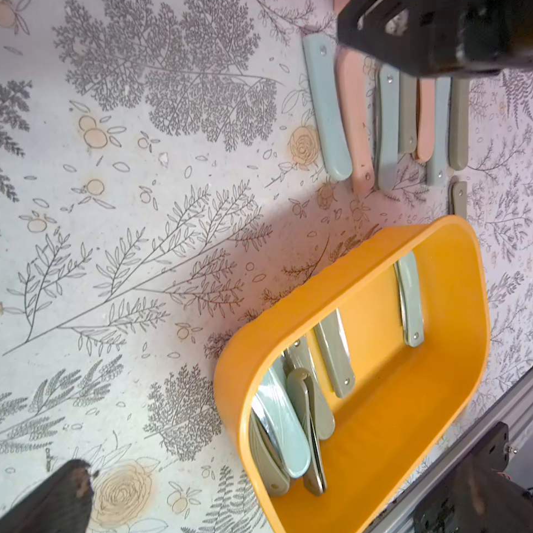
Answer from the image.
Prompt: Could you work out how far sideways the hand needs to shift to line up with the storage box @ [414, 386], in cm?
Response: 12.5 centimeters to the right

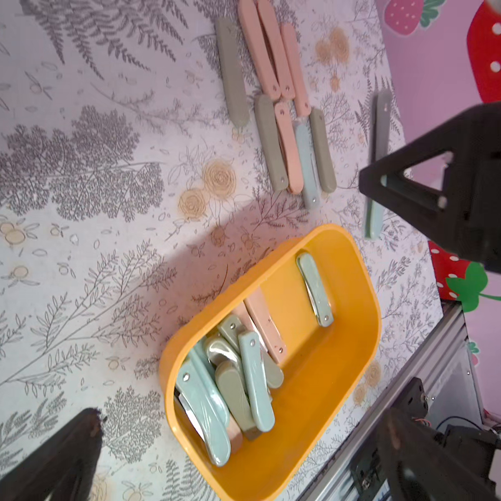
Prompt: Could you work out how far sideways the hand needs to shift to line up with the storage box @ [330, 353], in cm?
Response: 10.3 centimeters to the right

